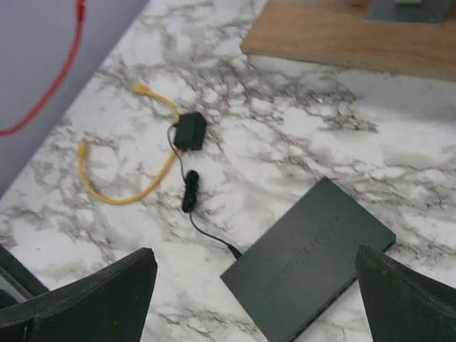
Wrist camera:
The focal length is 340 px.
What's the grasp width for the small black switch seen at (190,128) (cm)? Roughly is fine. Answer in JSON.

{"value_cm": 4}

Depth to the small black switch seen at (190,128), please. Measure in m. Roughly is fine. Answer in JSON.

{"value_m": 0.47}

